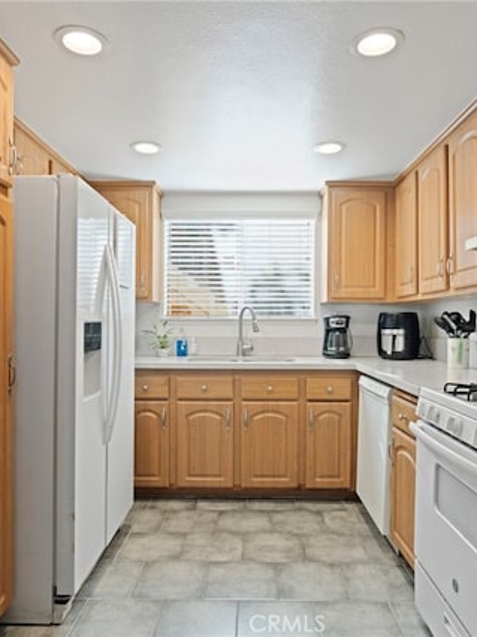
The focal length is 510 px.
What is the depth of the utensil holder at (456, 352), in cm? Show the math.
Edges: (458, 337), (458, 368)
Actual span ~ 18.2 cm
Apparent span = 368 - 337 = 31 px
Depth = focal length * actual span / apparent span = 510 * 18.2 / 31 = 299.4 cm
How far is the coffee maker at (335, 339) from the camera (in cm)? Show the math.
Edges: (337, 314), (337, 359)
Actual span ~ 33.7 cm
Apparent span = 359 - 314 = 45 px
Depth = focal length * actual span / apparent span = 510 * 33.7 / 45 = 381.9 cm
